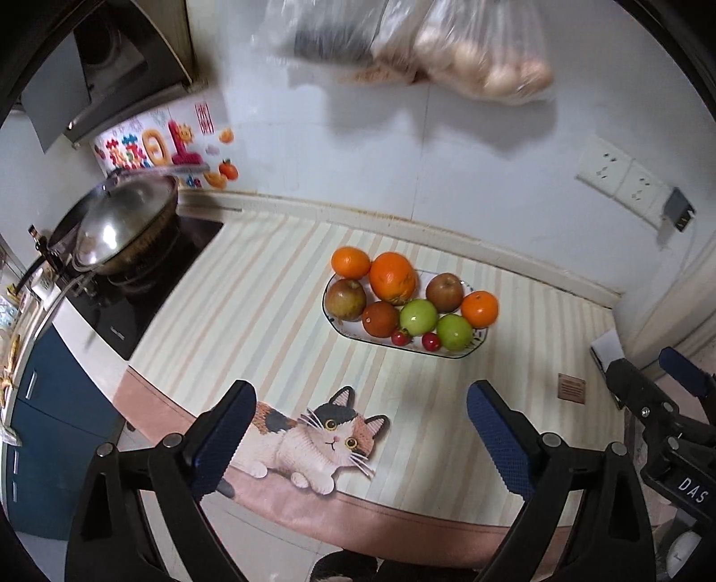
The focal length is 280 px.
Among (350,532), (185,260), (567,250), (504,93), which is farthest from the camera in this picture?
(185,260)

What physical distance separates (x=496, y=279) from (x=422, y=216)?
198 mm

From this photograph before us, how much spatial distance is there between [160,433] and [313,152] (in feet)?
1.903

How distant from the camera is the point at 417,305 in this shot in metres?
0.405

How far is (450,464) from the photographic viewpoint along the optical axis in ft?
1.068

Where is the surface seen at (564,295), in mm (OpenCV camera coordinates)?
(458, -18, 488)

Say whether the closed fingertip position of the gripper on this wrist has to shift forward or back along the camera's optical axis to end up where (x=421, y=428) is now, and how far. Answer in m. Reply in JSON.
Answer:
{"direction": "forward", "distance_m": 0.229}

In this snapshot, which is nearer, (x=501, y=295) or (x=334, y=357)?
(x=334, y=357)

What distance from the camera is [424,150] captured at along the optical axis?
399 mm

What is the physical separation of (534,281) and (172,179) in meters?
0.850

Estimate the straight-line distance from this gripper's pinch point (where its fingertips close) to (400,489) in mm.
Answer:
287

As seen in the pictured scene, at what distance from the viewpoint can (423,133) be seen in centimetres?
37.3

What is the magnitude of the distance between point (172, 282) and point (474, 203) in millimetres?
641

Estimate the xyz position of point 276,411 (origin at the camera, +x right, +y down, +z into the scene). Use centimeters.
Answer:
(-12.3, 16.0, 37.2)

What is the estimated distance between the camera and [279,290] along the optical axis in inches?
19.49

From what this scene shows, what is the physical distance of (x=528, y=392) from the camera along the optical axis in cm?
37.9

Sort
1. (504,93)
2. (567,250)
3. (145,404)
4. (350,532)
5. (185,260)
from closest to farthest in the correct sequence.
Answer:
(504,93), (350,532), (145,404), (567,250), (185,260)

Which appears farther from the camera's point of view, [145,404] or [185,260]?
[185,260]

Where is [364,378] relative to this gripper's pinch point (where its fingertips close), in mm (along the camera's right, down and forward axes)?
(7, 78, 273)

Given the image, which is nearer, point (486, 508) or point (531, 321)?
point (486, 508)

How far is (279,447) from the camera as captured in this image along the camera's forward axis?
0.342 meters

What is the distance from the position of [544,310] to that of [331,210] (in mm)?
494

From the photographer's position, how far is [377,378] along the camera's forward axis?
0.403 m

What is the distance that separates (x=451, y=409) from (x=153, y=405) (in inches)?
19.69

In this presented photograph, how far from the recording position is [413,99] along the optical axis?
329 mm

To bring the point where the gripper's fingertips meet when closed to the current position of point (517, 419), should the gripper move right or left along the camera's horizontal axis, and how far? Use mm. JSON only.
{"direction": "right", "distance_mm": 57}

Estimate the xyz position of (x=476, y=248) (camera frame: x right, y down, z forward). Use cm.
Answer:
(23.8, -11.2, 51.6)
